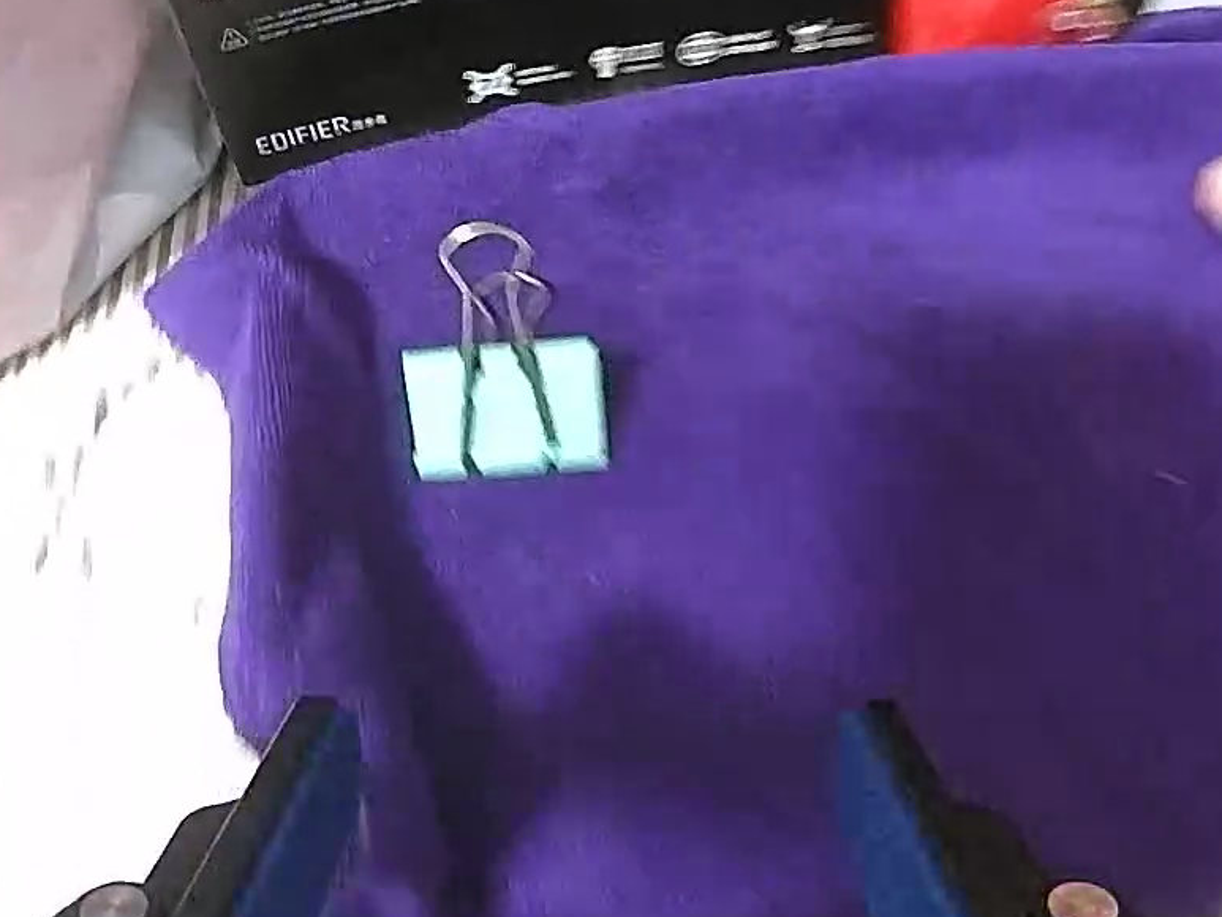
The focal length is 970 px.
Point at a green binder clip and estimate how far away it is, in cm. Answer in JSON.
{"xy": [511, 402], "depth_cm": 20.2}
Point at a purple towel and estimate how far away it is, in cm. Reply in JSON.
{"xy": [1195, 552], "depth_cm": 18.9}
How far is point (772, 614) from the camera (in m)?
0.19
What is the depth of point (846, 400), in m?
0.21
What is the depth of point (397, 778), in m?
0.18
